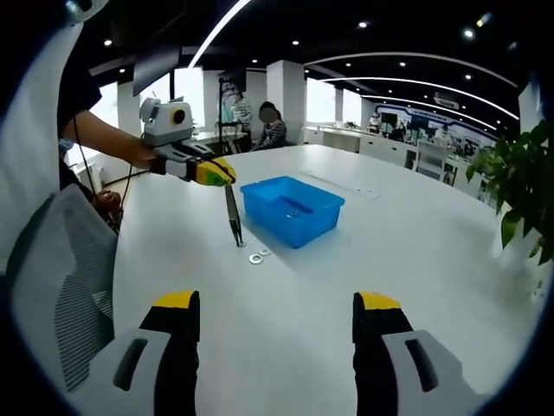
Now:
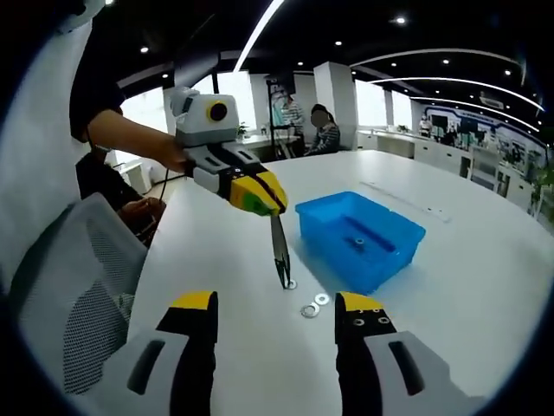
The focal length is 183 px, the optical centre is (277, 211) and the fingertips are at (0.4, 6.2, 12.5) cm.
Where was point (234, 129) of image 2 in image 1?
[189, 129]
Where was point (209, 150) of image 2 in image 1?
[173, 147]
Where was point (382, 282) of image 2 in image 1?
[310, 239]
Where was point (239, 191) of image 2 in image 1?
[203, 171]
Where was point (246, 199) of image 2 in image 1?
[208, 176]
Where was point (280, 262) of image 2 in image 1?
[233, 222]
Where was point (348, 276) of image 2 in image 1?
[283, 234]
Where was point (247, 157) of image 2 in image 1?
[202, 149]
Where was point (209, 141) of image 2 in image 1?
[172, 140]
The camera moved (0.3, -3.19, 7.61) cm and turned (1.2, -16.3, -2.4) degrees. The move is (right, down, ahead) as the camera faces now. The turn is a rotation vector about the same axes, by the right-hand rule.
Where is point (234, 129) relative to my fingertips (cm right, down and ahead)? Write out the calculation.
Same point in image 1: (189, 129)
Lens distortion: too large to triangulate
Estimated depth: about 21.4 cm
Right of the camera: about -5.6 cm
Down from the camera: about -10.5 cm
Offset = (right, down, depth) - fingertips = (-5.6, -10.5, 21.4) - (0.4, 6.2, 12.5) = (-6.0, -16.7, 8.9) cm
Between the fingers? no
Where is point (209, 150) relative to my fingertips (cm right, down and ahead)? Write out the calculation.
Same point in image 1: (173, 147)
Lens distortion: too large to triangulate
Estimated depth: about 20.1 cm
Right of the camera: about -8.2 cm
Down from the camera: about -7.4 cm
Offset = (right, down, depth) - fingertips = (-8.2, -7.4, 20.1) - (0.4, 6.2, 12.5) = (-8.6, -13.6, 7.6) cm
Between the fingers? no
